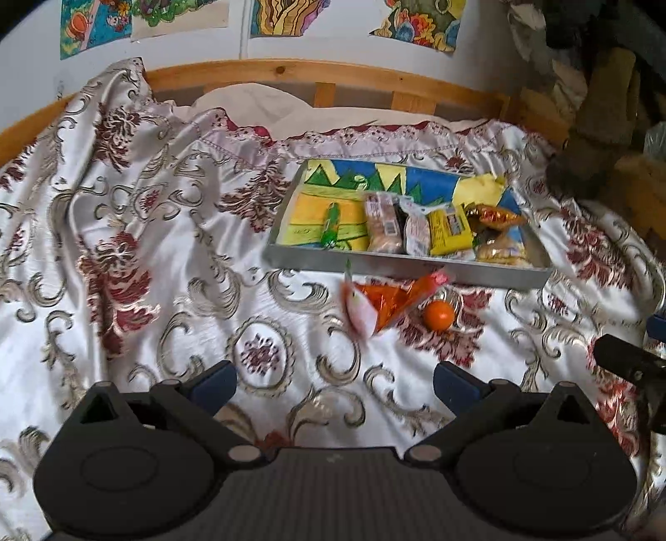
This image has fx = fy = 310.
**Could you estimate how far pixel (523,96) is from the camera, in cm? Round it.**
65 centimeters

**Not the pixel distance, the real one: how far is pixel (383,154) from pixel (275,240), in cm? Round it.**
37 centimeters

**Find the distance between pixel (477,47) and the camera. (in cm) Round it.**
59 centimeters

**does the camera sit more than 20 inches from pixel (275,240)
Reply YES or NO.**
NO

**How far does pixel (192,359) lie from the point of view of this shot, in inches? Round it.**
9 inches

